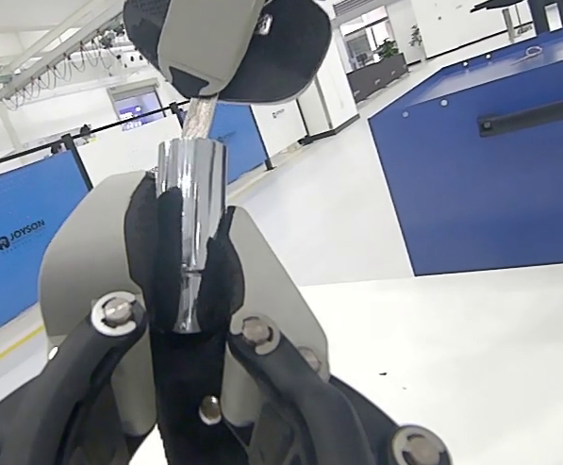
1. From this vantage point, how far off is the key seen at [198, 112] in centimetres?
Approx. 12.4 centimetres.
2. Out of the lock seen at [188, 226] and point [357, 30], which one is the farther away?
Point [357, 30].
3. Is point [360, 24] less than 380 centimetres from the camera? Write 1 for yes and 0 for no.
0
